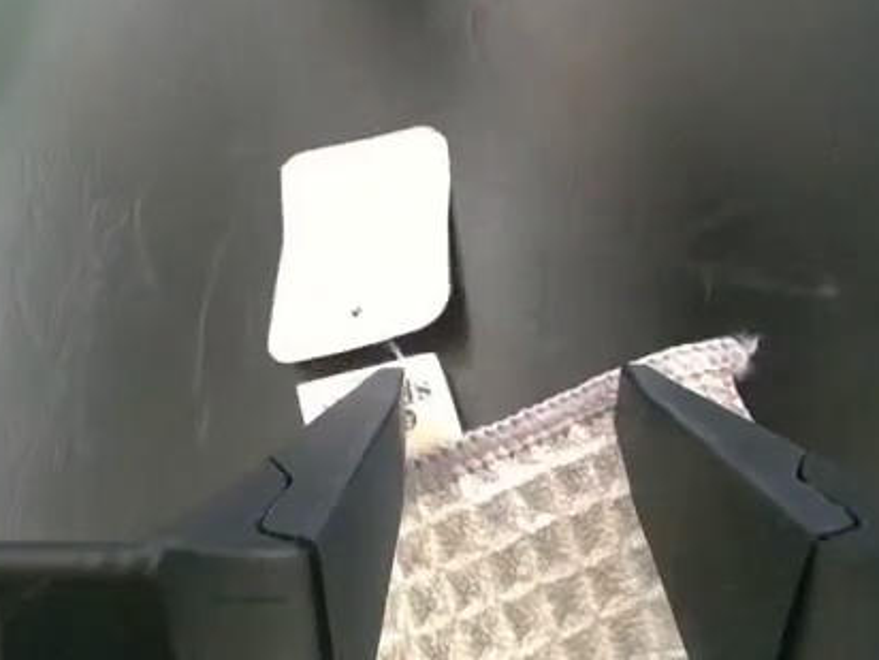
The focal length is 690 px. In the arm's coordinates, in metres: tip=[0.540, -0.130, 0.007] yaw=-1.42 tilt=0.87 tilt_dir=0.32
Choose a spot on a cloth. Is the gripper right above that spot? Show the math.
Cloth: at (525, 582)
Going straight down, the gripper lands at: (520, 408)
Offset right in the picture ≈ -0.001 m
Offset up in the picture ≈ -0.025 m
Picture right, in the arm's axes = (cos(yaw), sin(yaw)) = (cos(-1.42), sin(-1.42)) = (0.150, -0.989)
Picture up, in the arm's axes = (-sin(yaw), cos(yaw)) = (0.989, 0.150)
Move = offset right × picture right + offset up × picture up = -0.001 × (0.150, -0.989) + (-0.025) × (0.989, 0.150) = (-0.025, -0.003) m
Goal = tip + move = (0.540, -0.130) + (-0.025, -0.003) = (0.515, -0.133) m
Length of the move = √((-0.025)² + (-0.003)²) = 0.025 m
Lined up (within 0.02 m)? 0.025 ≥ 0.02, so no
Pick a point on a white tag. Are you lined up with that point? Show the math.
White tag: at (365, 276)
Going straight down, the gripper lands at: (520, 408)
Offset right in the picture ≈ -0.028 m
Offset up in the picture ≈ 0.028 m
Picture right, in the arm's axes = (cos(yaw), sin(yaw)) = (cos(-1.42), sin(-1.42)) = (0.150, -0.989)
Picture up, in the arm's axes = (-sin(yaw), cos(yaw)) = (0.989, 0.150)
Move = offset right × picture right + offset up × picture up = -0.028 × (0.150, -0.989) + 0.028 × (0.989, 0.150) = (0.023, 0.032) m
Goal = tip + move = (0.540, -0.130) + (0.023, 0.032) = (0.563, -0.098) m
Length of the move = √(0.023² + 0.032²) = 0.039 m
Lined up (within 0.02 m)? 0.039 ≥ 0.02, so no
